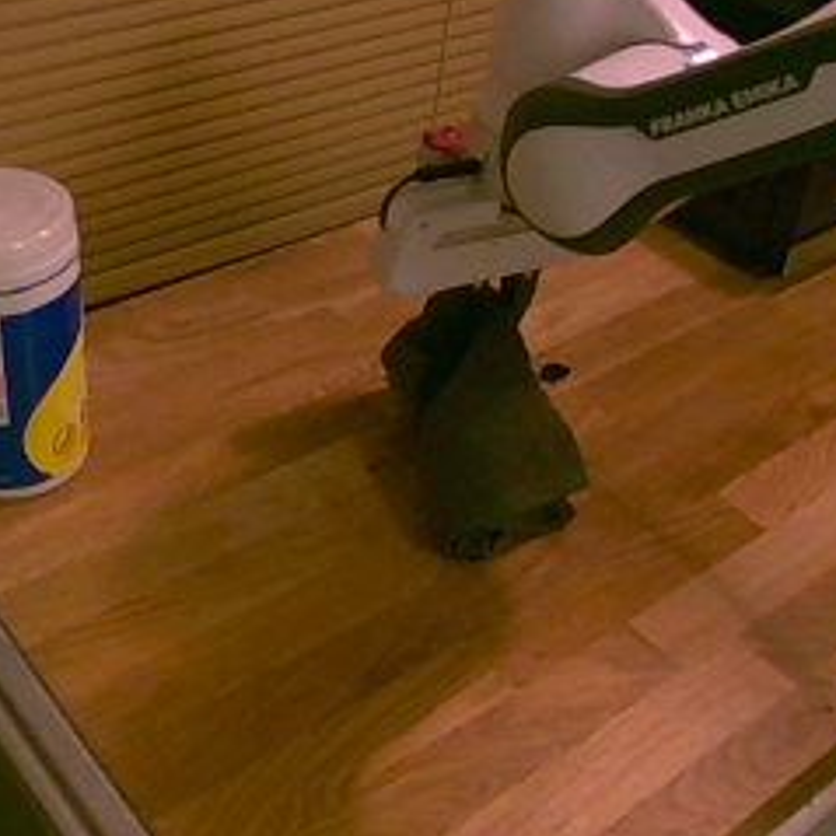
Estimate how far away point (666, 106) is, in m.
0.698
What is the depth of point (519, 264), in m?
0.960
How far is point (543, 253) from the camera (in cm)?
96.5
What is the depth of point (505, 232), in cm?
93.7
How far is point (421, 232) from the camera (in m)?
0.896
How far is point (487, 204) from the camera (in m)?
0.907
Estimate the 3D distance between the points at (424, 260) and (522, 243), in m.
0.076
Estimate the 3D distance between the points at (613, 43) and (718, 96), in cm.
15.0
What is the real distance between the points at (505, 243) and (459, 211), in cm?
5.5
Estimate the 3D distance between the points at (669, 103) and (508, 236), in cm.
25.4
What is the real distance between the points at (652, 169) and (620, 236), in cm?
4.7
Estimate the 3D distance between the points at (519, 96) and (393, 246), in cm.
13.1
